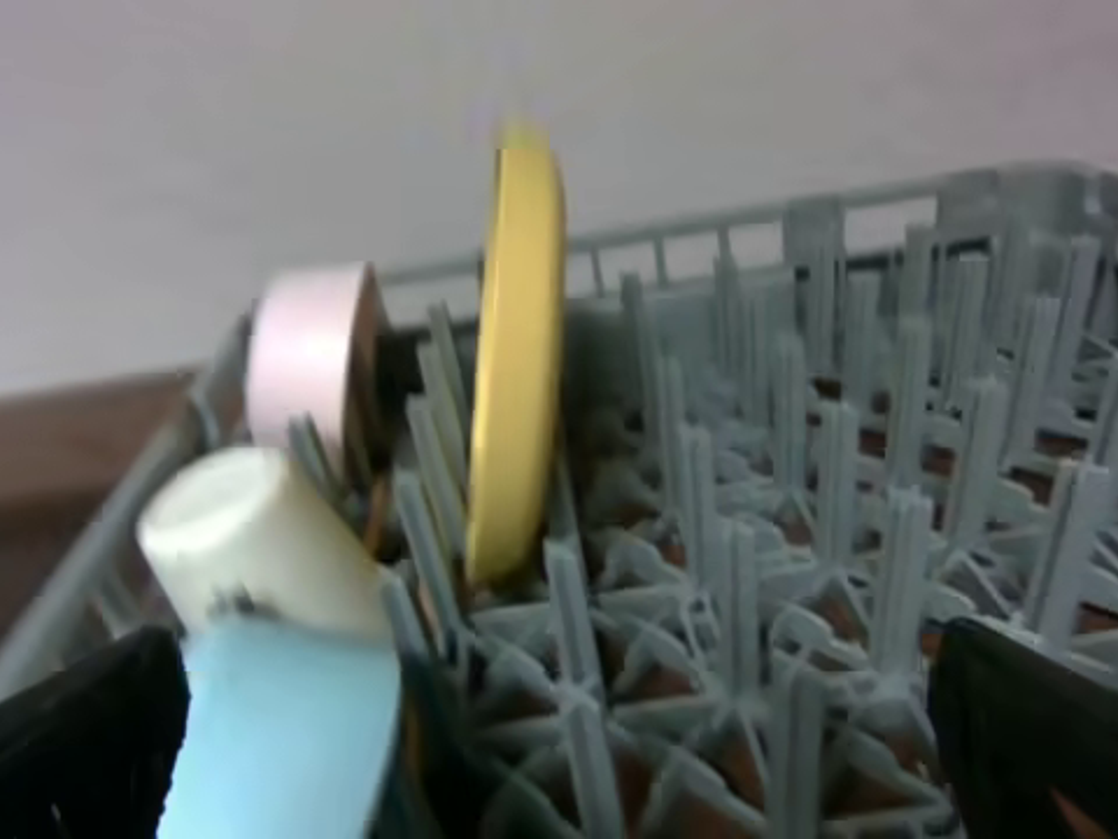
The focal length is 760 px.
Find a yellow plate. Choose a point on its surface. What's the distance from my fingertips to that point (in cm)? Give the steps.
Where the fingertips would meet: pixel (541, 693), depth ~ 9.5 cm
Yellow plate: pixel (515, 409), depth ~ 22.8 cm
Forward = object depth - fingertip depth = 22.8 - 9.5 = 13.3 cm
Right of the fingertips ~ -0.8 cm
Down from the fingertips ~ -3.7 cm
Straight-line distance = sqrt(forward**2 + right**2 + down**2) = sqrt(13.3**2 + (-0.8)**2 + (-3.7)**2) = 13.8 cm
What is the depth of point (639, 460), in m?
0.390
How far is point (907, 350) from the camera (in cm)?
31.8
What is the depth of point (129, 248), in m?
0.587
